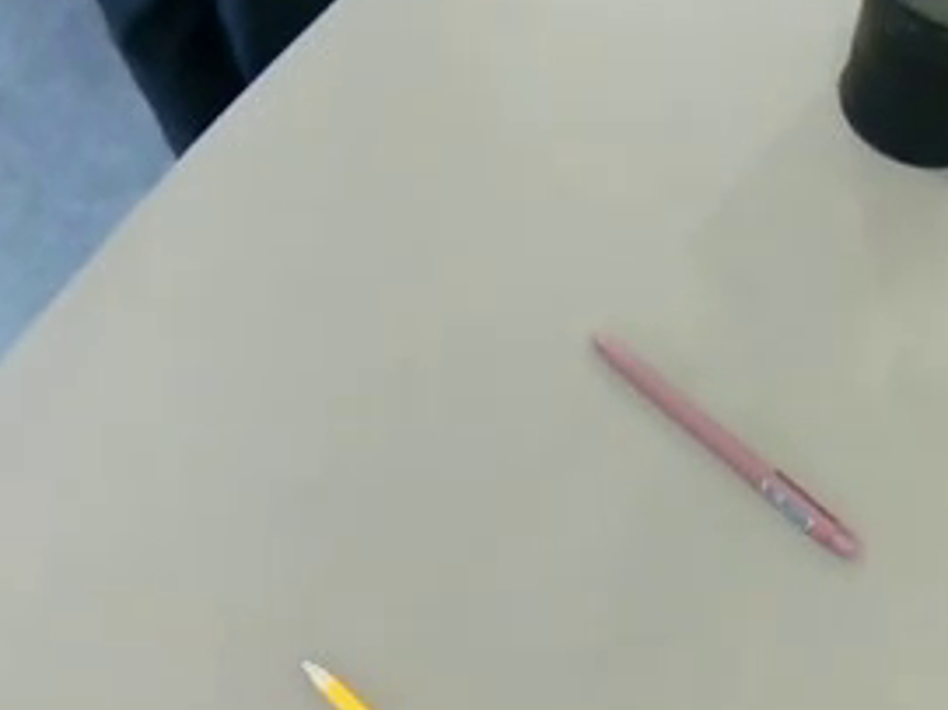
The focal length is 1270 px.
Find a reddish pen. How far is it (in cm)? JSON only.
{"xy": [641, 375], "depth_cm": 53.1}
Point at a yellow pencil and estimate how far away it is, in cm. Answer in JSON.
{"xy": [330, 687], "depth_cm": 49.1}
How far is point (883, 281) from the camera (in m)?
0.544
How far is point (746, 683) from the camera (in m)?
0.489
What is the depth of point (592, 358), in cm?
53.8
